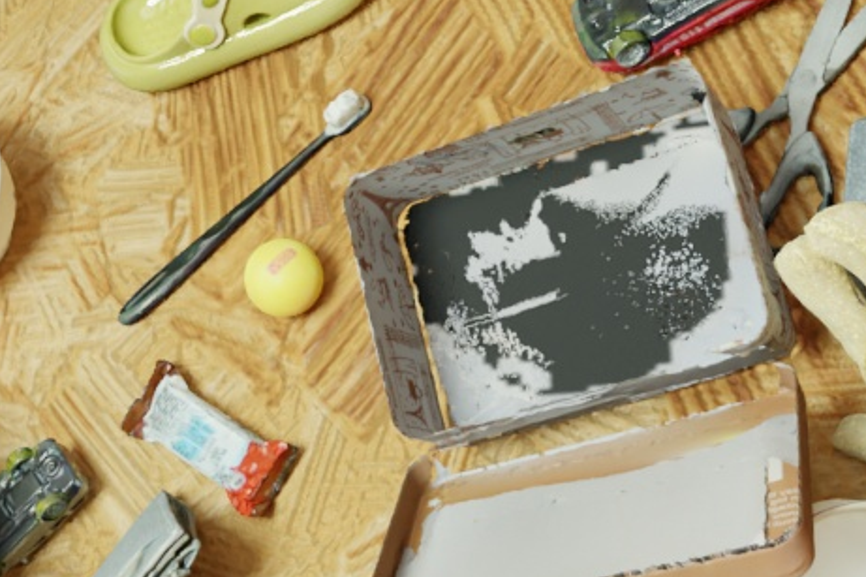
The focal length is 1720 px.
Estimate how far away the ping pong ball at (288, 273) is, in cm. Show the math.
Endpoints: (242, 277), (324, 277)
True size ~ 4.2 cm
Size in the image = 324 - 242 = 82 px
Depth = focal length * true size / size in the image = 1720 * 4.2 / 82 = 88.1 cm
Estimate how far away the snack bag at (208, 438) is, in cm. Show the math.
Endpoints: (141, 395), (279, 491)
True size ~ 8.6 cm
Size in the image = sqrt((279 - 141)**2 + (491 - 395)**2) = 168 px
Depth = focal length * true size / size in the image = 1720 * 8.6 / 168 = 88.0 cm
